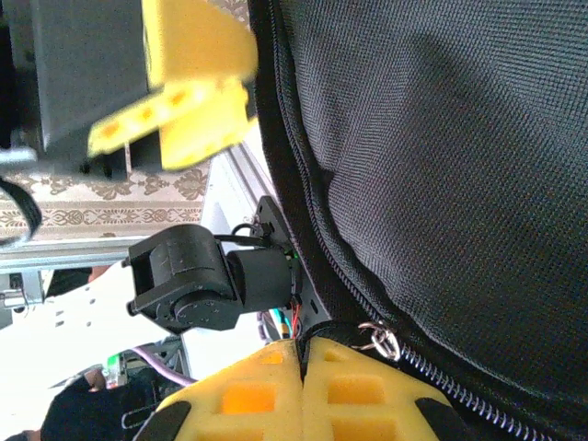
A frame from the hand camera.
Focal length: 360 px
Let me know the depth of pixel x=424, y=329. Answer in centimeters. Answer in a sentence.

The depth is 11.3 cm.

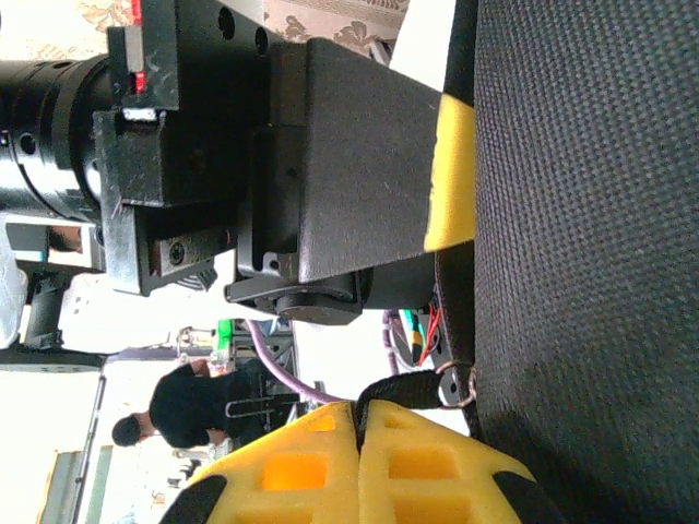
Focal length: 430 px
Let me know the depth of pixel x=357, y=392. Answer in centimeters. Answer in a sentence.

The depth is 51.4 cm.

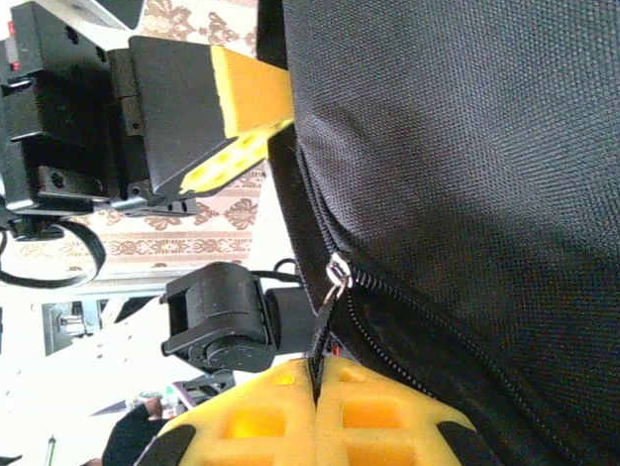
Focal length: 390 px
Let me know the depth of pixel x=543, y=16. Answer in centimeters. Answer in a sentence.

The depth is 7.5 cm.

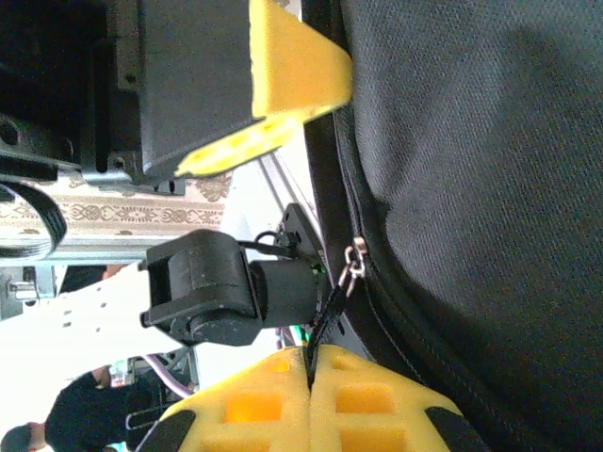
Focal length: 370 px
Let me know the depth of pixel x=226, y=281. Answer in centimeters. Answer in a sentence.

The depth is 27.6 cm.

